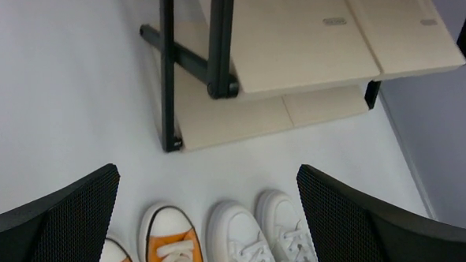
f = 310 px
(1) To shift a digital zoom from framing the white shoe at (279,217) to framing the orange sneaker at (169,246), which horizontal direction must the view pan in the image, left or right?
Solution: left
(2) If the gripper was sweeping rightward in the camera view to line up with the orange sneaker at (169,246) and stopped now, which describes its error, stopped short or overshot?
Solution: overshot
